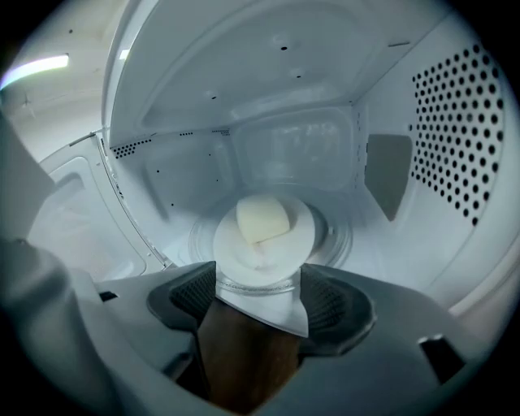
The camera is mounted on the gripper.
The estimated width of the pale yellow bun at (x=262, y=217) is 58 mm.
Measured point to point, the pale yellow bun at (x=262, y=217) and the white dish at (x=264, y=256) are 43 mm apart.
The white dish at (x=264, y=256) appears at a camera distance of 125 mm.
